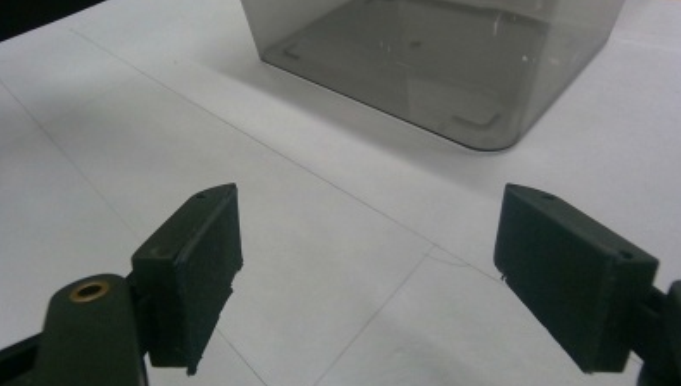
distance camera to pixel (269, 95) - 279 millimetres
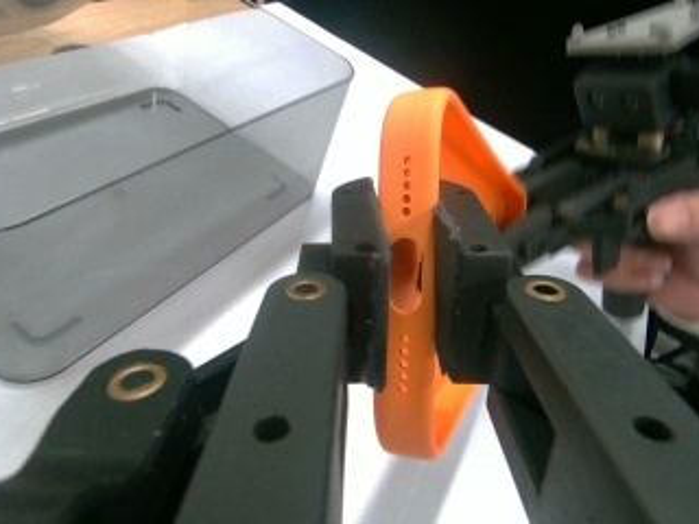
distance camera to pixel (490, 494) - 241 millimetres
